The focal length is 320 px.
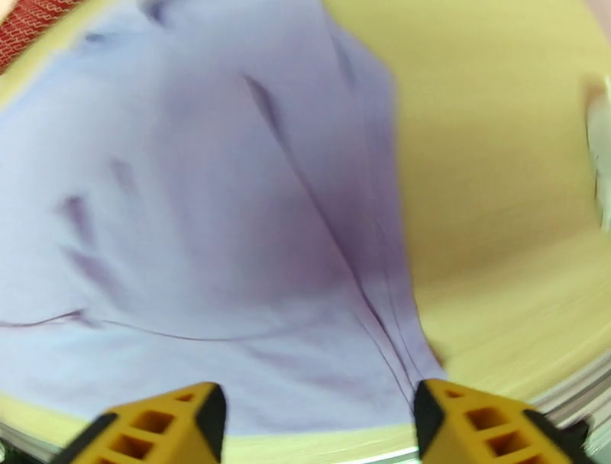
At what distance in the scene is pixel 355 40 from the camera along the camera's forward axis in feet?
0.54

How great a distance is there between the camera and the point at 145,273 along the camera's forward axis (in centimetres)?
17.5

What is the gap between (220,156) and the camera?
17.1 cm

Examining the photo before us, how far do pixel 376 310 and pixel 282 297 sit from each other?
0.05 m

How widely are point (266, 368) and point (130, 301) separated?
95mm

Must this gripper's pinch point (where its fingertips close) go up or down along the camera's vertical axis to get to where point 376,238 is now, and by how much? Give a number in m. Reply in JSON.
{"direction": "up", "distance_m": 0.050}

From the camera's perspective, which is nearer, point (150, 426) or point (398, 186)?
point (150, 426)

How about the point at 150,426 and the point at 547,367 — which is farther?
the point at 547,367

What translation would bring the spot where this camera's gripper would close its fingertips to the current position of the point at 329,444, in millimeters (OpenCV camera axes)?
(8, 79, 82)

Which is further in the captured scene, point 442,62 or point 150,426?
point 442,62

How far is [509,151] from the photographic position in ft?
0.53

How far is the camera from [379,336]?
16.8cm

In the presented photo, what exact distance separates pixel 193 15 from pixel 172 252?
6.58 inches

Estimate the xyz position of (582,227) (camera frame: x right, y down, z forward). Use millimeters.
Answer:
(185, -9, 158)

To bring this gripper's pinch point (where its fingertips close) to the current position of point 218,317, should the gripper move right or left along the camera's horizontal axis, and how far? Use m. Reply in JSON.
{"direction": "left", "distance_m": 0.057}

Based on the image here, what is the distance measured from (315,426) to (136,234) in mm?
160

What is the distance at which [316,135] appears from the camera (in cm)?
16.8

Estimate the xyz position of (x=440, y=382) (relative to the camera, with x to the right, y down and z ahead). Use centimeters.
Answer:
(3.7, 4.2, 8.3)

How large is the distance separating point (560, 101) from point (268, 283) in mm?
237

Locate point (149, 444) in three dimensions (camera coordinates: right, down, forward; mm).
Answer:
(-39, 48, 55)

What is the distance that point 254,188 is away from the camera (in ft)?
0.56

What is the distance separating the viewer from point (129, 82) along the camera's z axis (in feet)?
0.57

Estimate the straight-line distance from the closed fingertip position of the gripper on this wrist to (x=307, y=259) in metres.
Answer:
0.09

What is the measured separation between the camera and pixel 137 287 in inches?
6.93

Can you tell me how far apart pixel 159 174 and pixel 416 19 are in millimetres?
192
